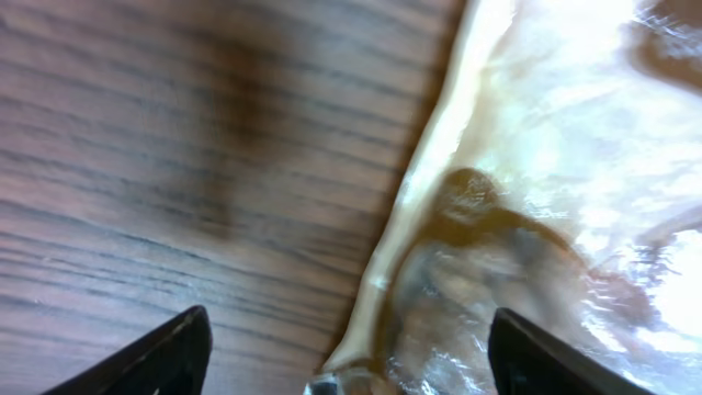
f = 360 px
Point (179, 65) further away than point (587, 198)? Yes or no?
no
For point (556, 22) and point (614, 325), whose distance to the camera is larger? Reply in plain English.
Of point (556, 22) and point (614, 325), the one farther from the camera is point (614, 325).
How far apart, point to point, are point (587, 198) and point (556, 22), in m? No need to be exact. Reply in plain English.
Straight-line distance, point (587, 198) to point (556, 22): 0.07 metres.
